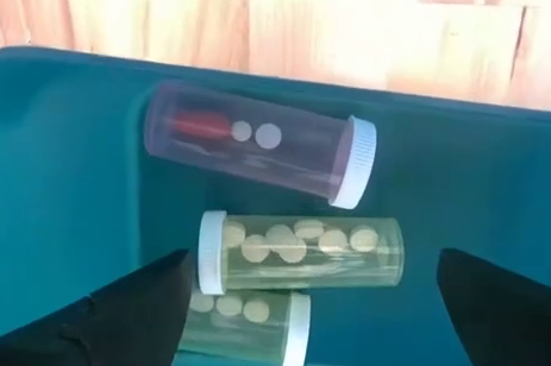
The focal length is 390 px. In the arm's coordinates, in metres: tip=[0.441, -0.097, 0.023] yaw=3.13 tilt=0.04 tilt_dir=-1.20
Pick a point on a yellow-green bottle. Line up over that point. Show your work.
Yellow-green bottle: pixel (302, 253)
Going straight down, the gripper lands at: (313, 244)
Error right in the image ≈ -0.003 m
Error up in the image ≈ -0.003 m
Image right, in the arm's axes = (cos(yaw), sin(yaw)) = (cos(3.13), sin(3.13)) = (-1.000, 0.012)
Image up, in the arm's axes = (-sin(yaw), cos(yaw)) = (-0.012, -1.000)
Move = error right · image right + error up · image up = -0.003 · (-1.000, 0.012) + (-0.003) · (-0.012, -1.000) = (0.003, 0.003) m
New position = tip + move = (0.441, -0.097) + (0.003, 0.003) = (0.444, -0.094) m
Distance to move = √(0.003² + 0.003²) = 0.004 m
Lined up before the move (within 0.02 m)? 0.004 < 0.02, so yes
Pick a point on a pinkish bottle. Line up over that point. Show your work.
Pinkish bottle: pixel (254, 142)
Going straight down, the gripper lands at: (313, 244)
Error right in the image ≈ -0.018 m
Error up in the image ≈ 0.031 m
Image right, in the arm's axes = (cos(yaw), sin(yaw)) = (cos(3.13), sin(3.13)) = (-1.000, 0.012)
Image up, in the arm's axes = (-sin(yaw), cos(yaw)) = (-0.012, -1.000)
Move = error right · image right + error up · image up = -0.018 · (-1.000, 0.012) + 0.031 · (-0.012, -1.000) = (0.018, -0.031) m
New position = tip + move = (0.441, -0.097) + (0.018, -0.031) = (0.459, -0.128) m
Distance to move = √(0.018² + (-0.031)²) = 0.036 m
Lined up before the move (within 0.02 m)? 0.036 ≥ 0.02, so no
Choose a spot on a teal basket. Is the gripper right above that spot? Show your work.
Teal basket: pixel (29, 170)
Going straight down, the gripper lands at: (313, 244)
Error right in the image ≈ -0.063 m
Error up in the image ≈ 0.031 m
Image right, in the arm's axes = (cos(yaw), sin(yaw)) = (cos(3.13), sin(3.13)) = (-1.000, 0.012)
Image up, in the arm's axes = (-sin(yaw), cos(yaw)) = (-0.012, -1.000)
Move = error right · image right + error up · image up = -0.063 · (-1.000, 0.012) + 0.031 · (-0.012, -1.000) = (0.063, -0.032) m
New position = tip + move = (0.441, -0.097) + (0.063, -0.032) = (0.504, -0.129) m
Distance to move = √(0.063² + (-0.032)²) = 0.071 m
Lined up (within 0.02 m)? 0.071 ≥ 0.02, so no
